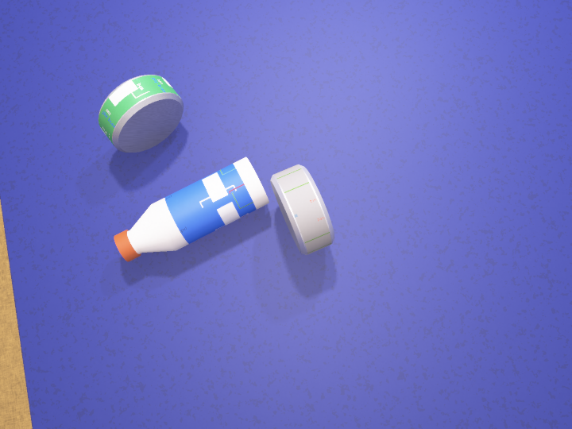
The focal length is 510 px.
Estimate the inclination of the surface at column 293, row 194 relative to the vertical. Around 83°
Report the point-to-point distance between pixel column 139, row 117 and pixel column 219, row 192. Around 11.0 cm
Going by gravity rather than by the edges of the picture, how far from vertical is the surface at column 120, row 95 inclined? Around 81°
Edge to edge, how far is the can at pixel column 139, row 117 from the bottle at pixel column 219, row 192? Around 6.6 cm
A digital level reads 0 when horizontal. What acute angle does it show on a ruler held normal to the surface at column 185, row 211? Around 80°
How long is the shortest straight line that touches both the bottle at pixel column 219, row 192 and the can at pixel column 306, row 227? Around 0.8 cm
